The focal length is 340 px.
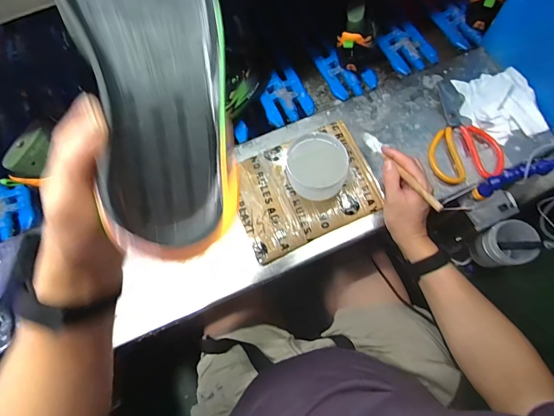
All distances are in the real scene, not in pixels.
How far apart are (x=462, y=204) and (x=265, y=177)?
37.5 centimetres

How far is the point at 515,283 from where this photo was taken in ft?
5.15

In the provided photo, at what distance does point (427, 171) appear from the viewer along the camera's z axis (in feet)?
1.94

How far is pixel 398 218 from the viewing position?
1.634ft

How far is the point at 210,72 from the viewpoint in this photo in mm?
235

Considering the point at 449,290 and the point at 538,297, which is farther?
the point at 538,297

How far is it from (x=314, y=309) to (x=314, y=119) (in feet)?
2.27

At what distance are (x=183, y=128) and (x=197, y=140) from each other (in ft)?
0.04

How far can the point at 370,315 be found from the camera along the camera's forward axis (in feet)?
2.25

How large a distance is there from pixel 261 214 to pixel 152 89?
0.36 metres

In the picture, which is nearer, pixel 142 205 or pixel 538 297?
pixel 142 205

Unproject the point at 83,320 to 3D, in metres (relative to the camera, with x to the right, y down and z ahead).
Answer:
(-0.154, 0.089, 0.287)

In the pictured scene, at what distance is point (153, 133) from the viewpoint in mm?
224

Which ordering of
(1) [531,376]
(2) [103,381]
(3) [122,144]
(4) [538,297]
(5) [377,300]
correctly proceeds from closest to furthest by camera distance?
(3) [122,144] < (2) [103,381] < (1) [531,376] < (5) [377,300] < (4) [538,297]

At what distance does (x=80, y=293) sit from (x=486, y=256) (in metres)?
0.66

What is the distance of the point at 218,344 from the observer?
660 millimetres

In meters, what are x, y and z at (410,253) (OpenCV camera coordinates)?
(0.200, 0.067, 0.506)

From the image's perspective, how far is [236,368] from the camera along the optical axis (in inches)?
24.95

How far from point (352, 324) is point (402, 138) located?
14.97 inches

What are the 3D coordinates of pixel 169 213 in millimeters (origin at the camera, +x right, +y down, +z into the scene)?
(-70, 3, 229)

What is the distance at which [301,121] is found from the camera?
640mm

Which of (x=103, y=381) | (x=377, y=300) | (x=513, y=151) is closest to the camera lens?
(x=103, y=381)

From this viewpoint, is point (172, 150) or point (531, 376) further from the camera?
point (531, 376)
